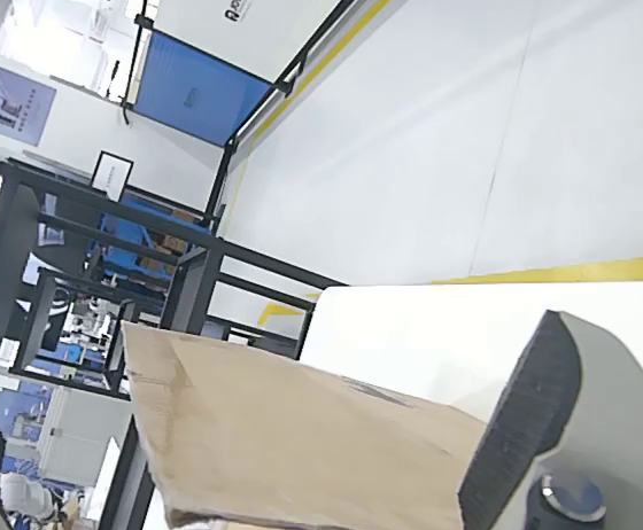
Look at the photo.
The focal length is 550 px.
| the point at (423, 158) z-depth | 76.9 in |
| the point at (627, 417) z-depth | 3.2 in |
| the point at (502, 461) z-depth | 3.6 in |
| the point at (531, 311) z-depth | 16.9 in |
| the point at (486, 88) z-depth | 68.9 in |
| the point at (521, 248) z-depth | 54.6 in |
